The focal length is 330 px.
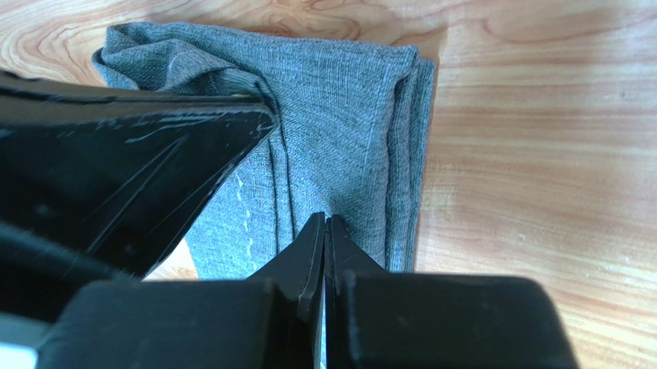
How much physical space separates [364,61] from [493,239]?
8.7 centimetres

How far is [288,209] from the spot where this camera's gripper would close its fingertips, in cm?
2.6

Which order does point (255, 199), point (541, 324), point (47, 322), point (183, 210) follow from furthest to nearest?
1. point (255, 199)
2. point (183, 210)
3. point (47, 322)
4. point (541, 324)

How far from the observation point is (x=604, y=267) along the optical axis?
0.116m

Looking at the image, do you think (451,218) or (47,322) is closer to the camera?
(47,322)

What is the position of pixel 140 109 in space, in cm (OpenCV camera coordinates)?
(-6.0, -2.4, 10.7)

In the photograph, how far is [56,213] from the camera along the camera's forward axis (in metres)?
0.100

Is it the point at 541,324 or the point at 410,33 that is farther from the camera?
the point at 410,33

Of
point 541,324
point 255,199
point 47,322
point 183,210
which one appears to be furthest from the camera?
point 255,199

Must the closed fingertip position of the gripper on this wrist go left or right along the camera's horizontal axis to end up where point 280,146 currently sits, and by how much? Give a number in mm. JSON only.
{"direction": "left", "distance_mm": 19}

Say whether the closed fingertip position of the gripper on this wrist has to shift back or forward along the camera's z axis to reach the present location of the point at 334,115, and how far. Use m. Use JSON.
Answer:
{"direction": "back", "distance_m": 0.025}

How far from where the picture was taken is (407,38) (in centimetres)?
11.1

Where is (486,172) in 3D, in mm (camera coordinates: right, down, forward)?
(59, -4, 120)

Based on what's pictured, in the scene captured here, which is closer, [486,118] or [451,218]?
[486,118]

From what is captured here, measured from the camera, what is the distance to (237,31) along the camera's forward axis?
13.3 cm

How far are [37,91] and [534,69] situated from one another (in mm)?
149

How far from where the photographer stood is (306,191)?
0.510 ft

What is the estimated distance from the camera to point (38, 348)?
3.82 inches

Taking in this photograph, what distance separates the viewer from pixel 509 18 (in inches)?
3.72

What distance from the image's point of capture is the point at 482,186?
0.406ft

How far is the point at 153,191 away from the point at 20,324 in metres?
0.051

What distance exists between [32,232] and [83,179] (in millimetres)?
20

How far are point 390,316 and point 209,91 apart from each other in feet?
0.442

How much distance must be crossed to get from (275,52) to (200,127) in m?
0.039

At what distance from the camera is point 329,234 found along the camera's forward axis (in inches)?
4.55

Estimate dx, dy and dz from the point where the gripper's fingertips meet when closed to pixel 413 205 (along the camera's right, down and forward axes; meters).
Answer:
(0.038, -0.008, -0.012)

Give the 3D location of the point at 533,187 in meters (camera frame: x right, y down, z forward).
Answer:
(0.073, 0.001, 0.114)
